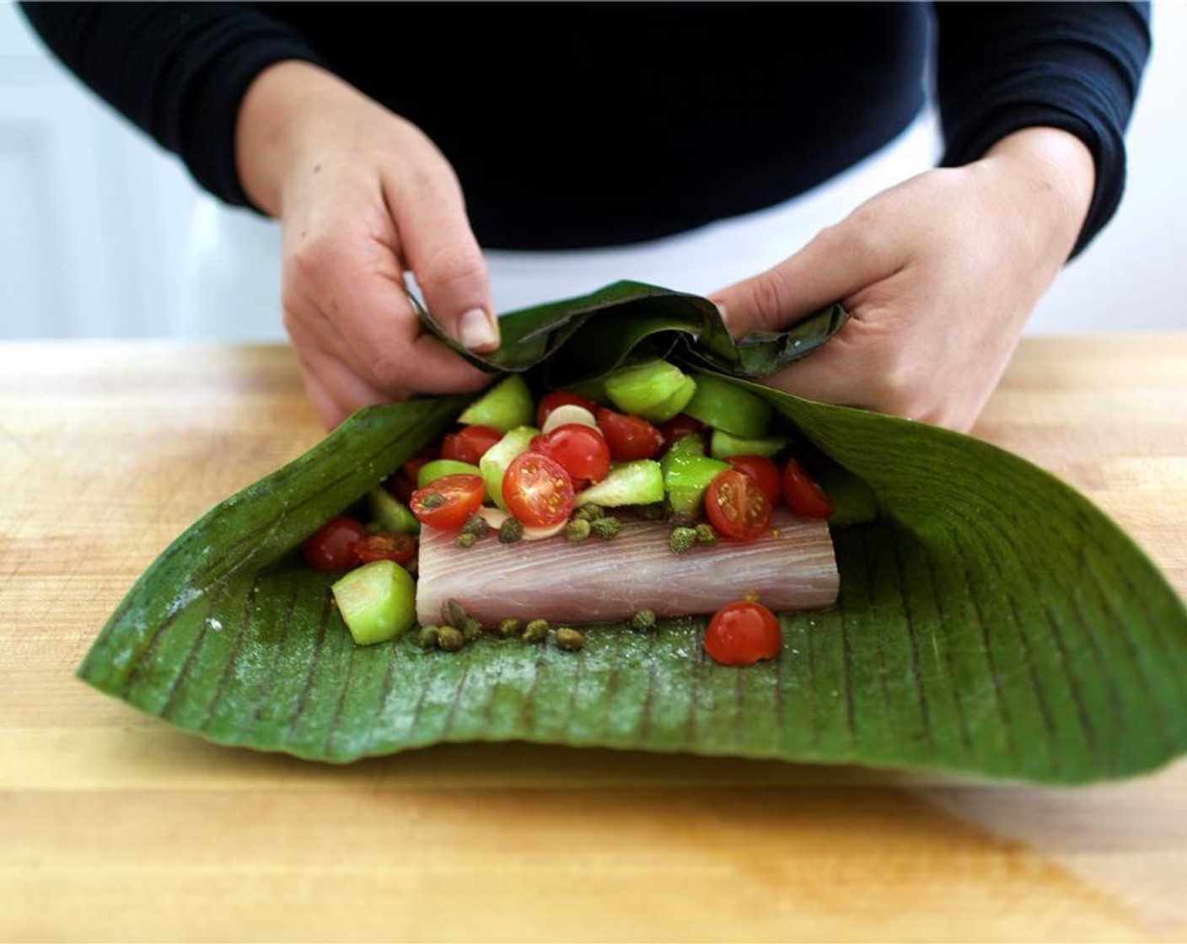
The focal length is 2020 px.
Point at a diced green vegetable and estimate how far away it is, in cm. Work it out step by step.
Pixel: (627, 485)
Endpoints: (576, 500), (663, 475)
Span in pixels = √((663 - 576)² + (500 - 475)²) = 91 px
Actual span ≈ 3.0 cm
Distance = focal length × actual span / span in pixels = 2020 × 3.0 / 91 = 66.6 cm
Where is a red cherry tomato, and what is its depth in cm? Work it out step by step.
Pixel: (743, 635)
Endpoints: (706, 638), (781, 633)
Span in pixels = √((781 - 706)² + (638 - 633)²) = 75 px
Actual span ≈ 2.4 cm
Distance = focal length × actual span / span in pixels = 2020 × 2.4 / 75 = 64.6 cm
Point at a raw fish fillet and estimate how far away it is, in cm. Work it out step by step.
Pixel: (627, 574)
Endpoints: (416, 581), (834, 566)
Span in pixels = √((834 - 416)² + (581 - 566)²) = 418 px
Actual span ≈ 13.5 cm
Distance = focal length × actual span / span in pixels = 2020 × 13.5 / 418 = 65.2 cm
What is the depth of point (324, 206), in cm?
73.9
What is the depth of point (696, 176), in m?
0.91
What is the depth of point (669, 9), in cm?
86.6
